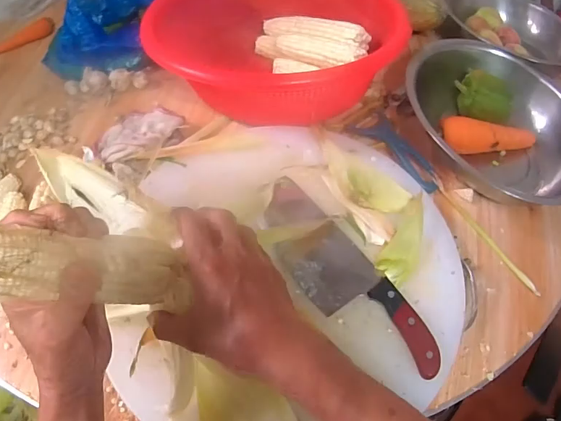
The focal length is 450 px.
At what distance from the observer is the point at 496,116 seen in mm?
619

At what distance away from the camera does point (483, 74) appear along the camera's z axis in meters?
0.595

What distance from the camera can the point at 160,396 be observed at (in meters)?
0.421

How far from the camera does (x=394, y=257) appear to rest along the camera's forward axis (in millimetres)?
482

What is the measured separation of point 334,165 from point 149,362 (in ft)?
1.032

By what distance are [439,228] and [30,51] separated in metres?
0.822

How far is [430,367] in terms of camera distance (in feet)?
1.330

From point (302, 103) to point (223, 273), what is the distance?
296mm

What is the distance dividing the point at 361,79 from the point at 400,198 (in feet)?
0.539

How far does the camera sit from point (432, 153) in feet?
1.957

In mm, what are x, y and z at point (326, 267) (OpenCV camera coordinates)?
(50, 59, 475)

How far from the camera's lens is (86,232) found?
0.910 ft

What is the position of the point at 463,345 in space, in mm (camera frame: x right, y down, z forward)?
(219, 140, 467)

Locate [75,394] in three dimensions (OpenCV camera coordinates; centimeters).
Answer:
(-14.3, 13.1, 27.4)

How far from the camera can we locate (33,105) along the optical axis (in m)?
0.680

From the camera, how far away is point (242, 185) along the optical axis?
0.533m
